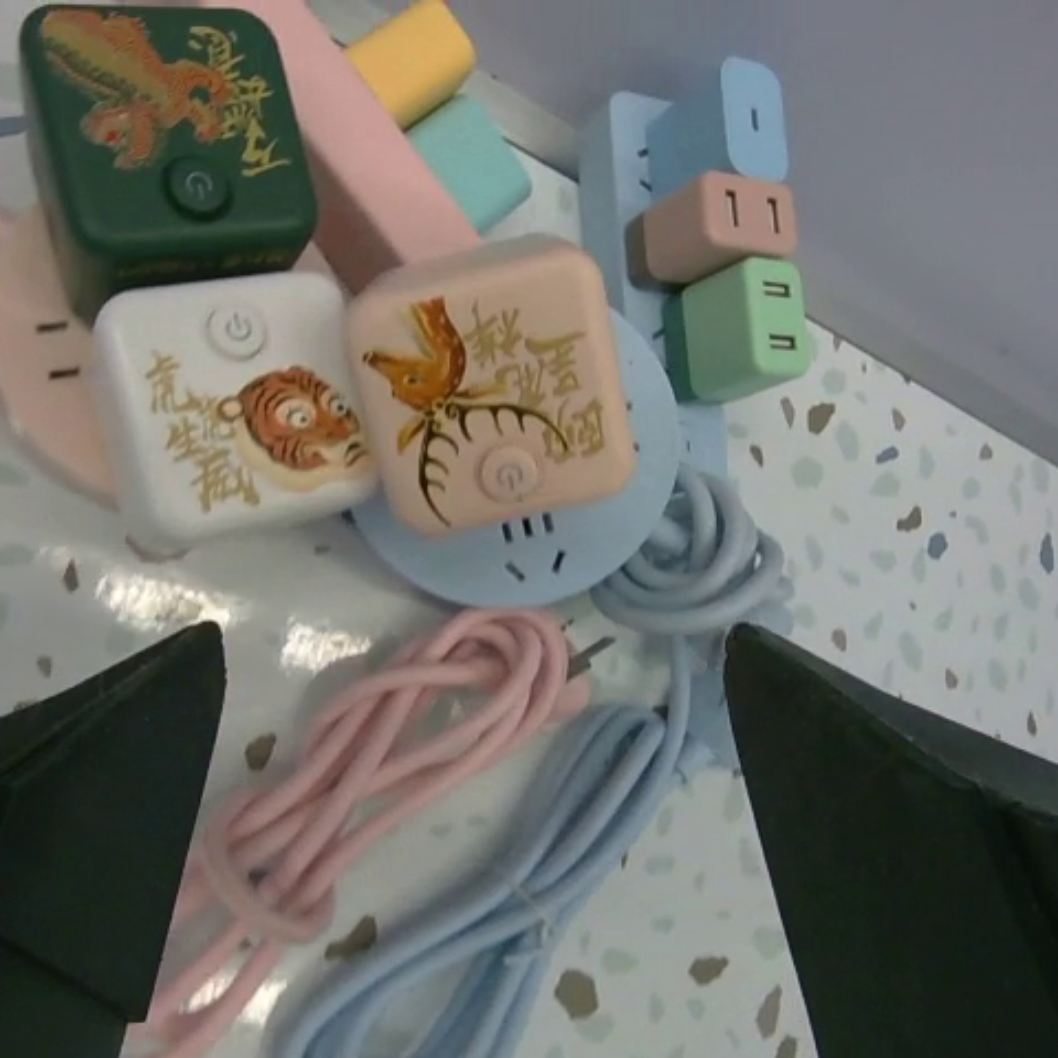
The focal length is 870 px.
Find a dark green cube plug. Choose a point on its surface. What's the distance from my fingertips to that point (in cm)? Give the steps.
Where the fingertips would meet: pixel (472, 647), depth: about 14.9 cm
Dark green cube plug: pixel (162, 120), depth: about 18.7 cm
Ahead = object depth - fingertip depth = 18.7 - 14.9 = 3.8 cm
Right of the fingertips: about -6.8 cm
Down from the fingertips: about -11.0 cm
Distance = sqrt(ahead^2 + right^2 + down^2) = sqrt(3.8^2 + (-6.8)^2 + (-11.0)^2) = 13.5 cm
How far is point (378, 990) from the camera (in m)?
0.271
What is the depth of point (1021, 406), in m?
0.464
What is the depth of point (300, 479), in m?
0.197
